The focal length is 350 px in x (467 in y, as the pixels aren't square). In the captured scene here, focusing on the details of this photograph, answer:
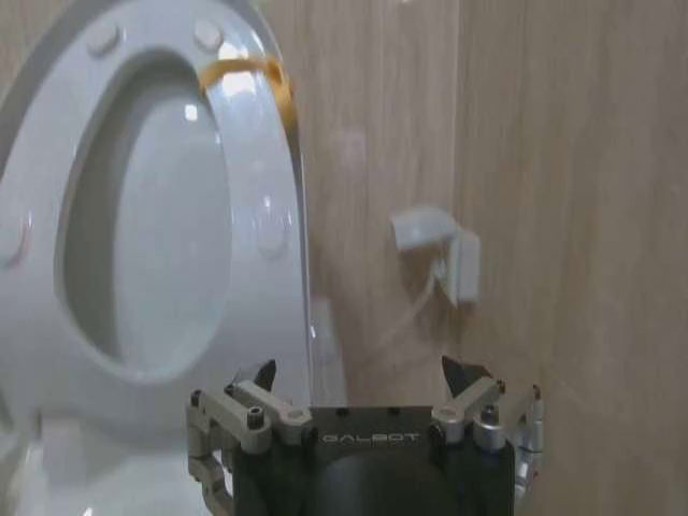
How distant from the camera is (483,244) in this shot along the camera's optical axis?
0.616m

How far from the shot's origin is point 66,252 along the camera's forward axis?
415mm

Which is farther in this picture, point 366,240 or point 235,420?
point 366,240

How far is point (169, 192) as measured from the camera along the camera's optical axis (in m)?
0.455

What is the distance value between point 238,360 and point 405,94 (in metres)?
0.522

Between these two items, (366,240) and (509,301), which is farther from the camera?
(366,240)

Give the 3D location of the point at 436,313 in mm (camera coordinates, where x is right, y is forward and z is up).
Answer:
(183, 726, -76)

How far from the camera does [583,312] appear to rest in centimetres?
37.1

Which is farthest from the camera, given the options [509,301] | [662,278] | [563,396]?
[509,301]

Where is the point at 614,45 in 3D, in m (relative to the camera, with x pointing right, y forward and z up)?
(0.257, 0.337, 0.159)

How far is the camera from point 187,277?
0.451 m

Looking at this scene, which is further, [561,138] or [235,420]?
[561,138]

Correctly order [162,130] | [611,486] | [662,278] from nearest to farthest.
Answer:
[662,278]
[611,486]
[162,130]

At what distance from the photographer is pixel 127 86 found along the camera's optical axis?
437 mm

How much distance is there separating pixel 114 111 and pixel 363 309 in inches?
19.23

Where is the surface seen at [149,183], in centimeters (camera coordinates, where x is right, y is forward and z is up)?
(-26.1, 45.6, 8.0)

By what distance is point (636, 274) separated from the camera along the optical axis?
307mm

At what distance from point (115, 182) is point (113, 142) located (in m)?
0.038

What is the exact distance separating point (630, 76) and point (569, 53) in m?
0.100

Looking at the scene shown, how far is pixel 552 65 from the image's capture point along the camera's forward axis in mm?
433

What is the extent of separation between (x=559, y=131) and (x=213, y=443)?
0.446 m

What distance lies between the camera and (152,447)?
35.7 centimetres

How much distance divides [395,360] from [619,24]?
0.542 meters
